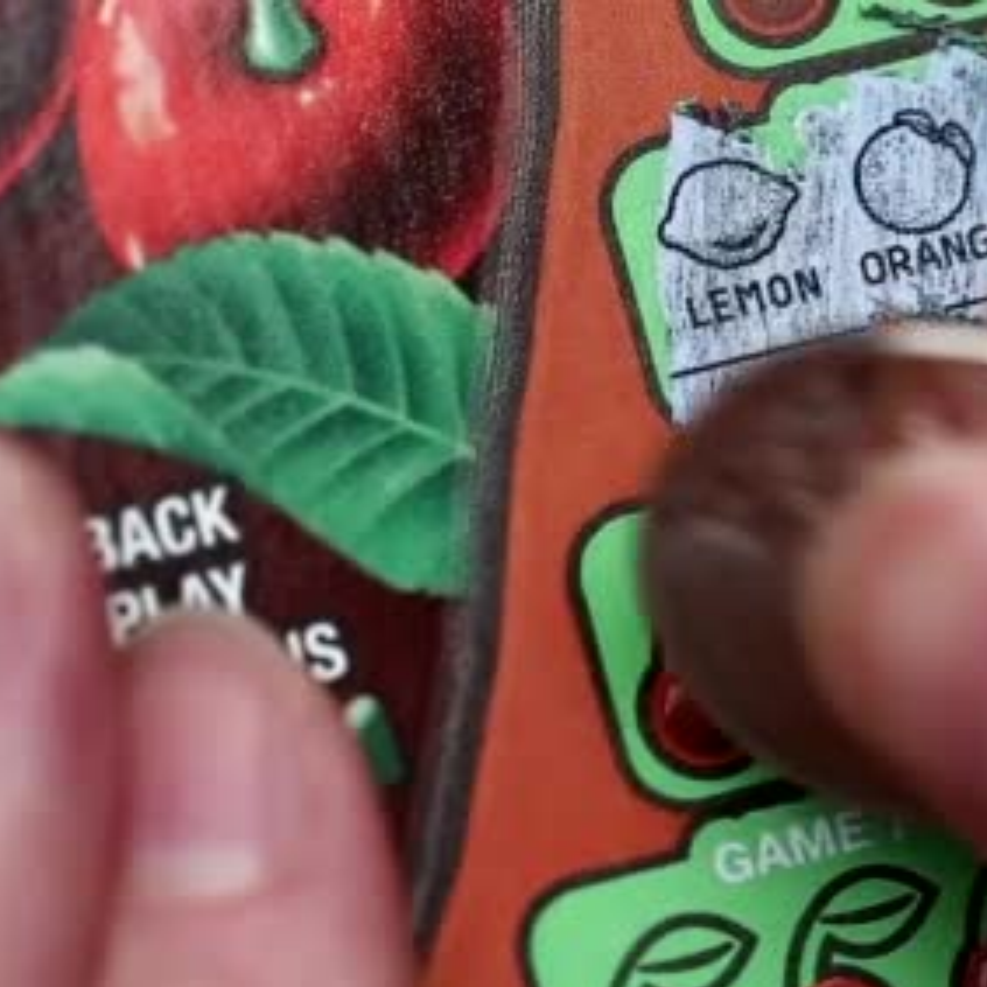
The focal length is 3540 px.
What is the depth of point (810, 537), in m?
0.15
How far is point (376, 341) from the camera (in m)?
0.17
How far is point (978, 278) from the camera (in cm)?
17.6
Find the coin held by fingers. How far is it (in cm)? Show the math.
Location: (799, 488)
Endpoints: (687, 687), (974, 327)
Size in the image = √((974 - 687)² + (687 - 327)²) = 460 px
True size ≈ 2.0 cm
Depth = focal length × true size / size in the image = 3540 × 2.0 / 460 = 15.4 cm
